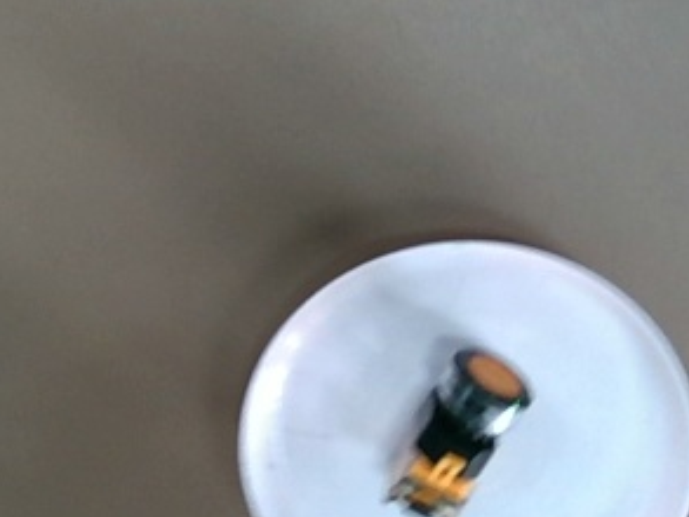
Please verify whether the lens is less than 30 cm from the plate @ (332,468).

No

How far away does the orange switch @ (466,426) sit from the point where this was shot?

35.3 cm

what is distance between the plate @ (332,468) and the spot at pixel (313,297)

8.6 cm

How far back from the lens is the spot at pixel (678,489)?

37.8 cm

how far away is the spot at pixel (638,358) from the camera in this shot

37.1 cm

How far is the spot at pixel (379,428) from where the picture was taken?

39.5 cm

